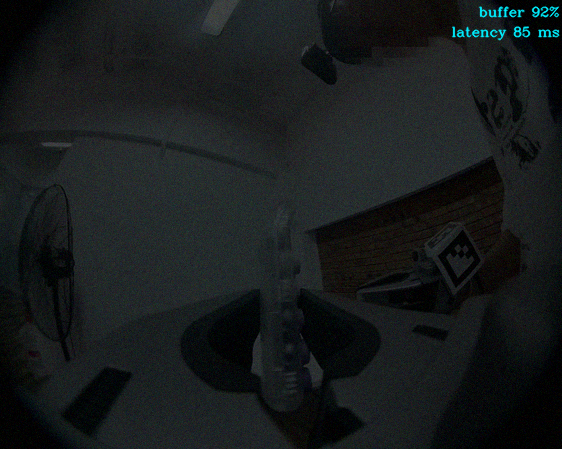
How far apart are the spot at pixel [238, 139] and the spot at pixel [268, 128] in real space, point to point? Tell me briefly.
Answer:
Somewhere around 74cm.
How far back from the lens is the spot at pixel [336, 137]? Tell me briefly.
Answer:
147cm.
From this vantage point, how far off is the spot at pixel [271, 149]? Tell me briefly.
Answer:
About 187cm.
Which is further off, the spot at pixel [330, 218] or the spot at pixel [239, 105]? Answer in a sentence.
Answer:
The farther one is the spot at pixel [239, 105].
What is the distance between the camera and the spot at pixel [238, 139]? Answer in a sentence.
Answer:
The depth is 154cm.
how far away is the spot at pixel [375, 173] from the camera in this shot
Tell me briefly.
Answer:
Roughly 108cm from the viewpoint.
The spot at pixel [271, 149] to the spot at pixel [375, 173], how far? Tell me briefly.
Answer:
Roughly 144cm.
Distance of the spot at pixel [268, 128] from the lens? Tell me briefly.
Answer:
Roughly 198cm from the viewpoint.
